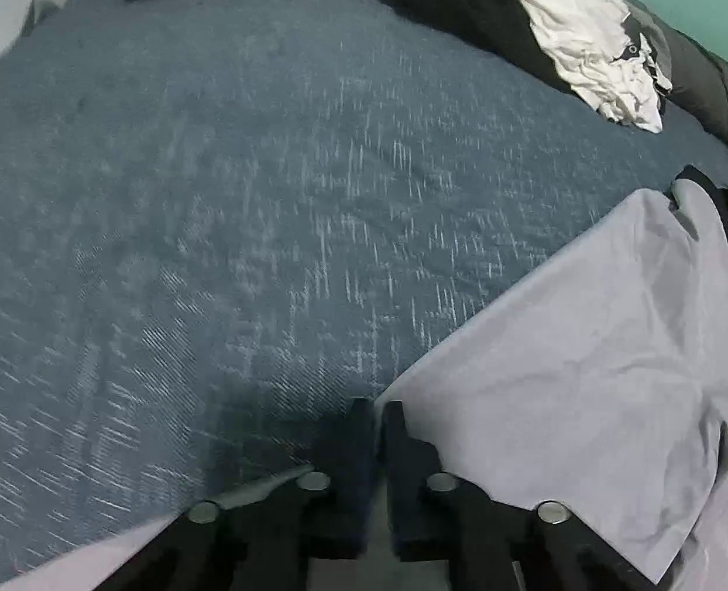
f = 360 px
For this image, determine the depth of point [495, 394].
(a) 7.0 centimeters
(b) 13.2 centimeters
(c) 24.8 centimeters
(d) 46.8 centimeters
b
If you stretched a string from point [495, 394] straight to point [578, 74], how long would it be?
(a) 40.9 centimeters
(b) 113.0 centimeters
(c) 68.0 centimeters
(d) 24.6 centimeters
a
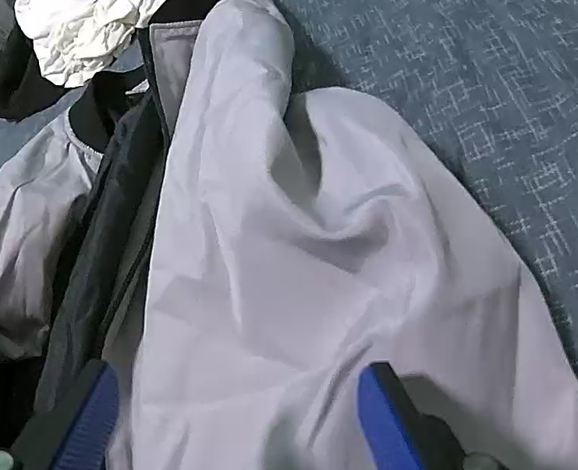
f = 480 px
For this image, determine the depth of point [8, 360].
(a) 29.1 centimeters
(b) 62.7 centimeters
a
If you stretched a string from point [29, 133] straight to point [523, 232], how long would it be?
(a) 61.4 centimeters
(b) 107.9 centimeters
a
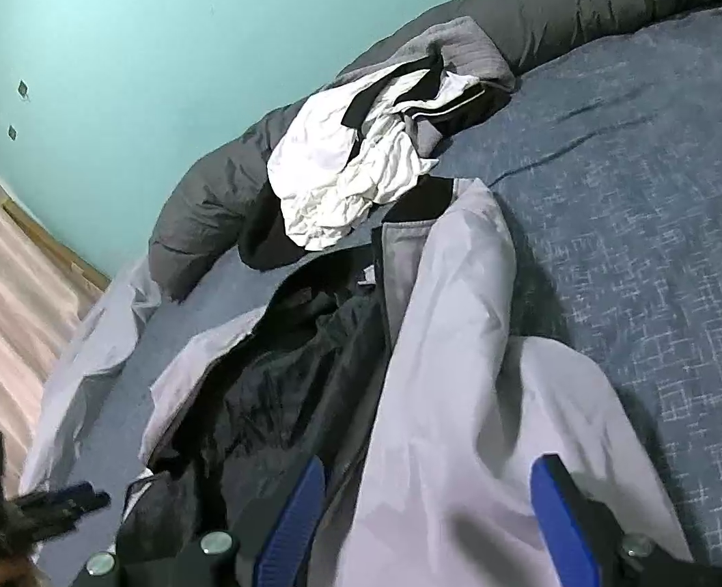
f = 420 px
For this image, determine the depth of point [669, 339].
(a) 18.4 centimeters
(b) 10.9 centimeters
a
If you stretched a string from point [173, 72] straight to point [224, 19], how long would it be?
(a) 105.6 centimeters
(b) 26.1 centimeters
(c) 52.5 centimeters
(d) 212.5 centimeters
b
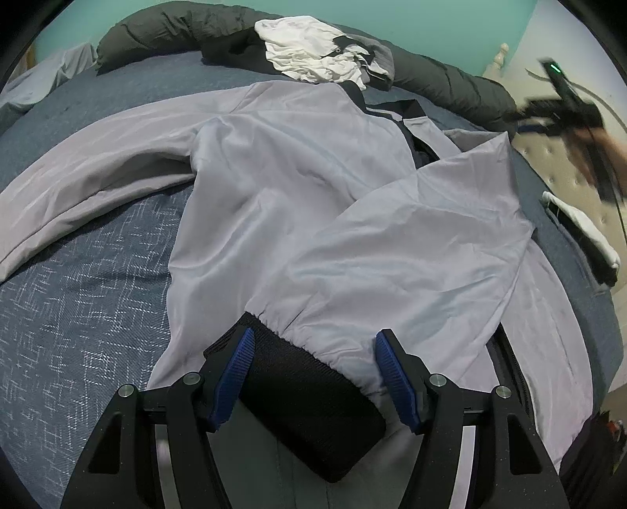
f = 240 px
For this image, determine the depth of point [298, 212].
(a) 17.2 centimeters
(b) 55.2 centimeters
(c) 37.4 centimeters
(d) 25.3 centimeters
a
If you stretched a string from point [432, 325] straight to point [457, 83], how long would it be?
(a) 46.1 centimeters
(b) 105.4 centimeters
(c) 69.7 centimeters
b
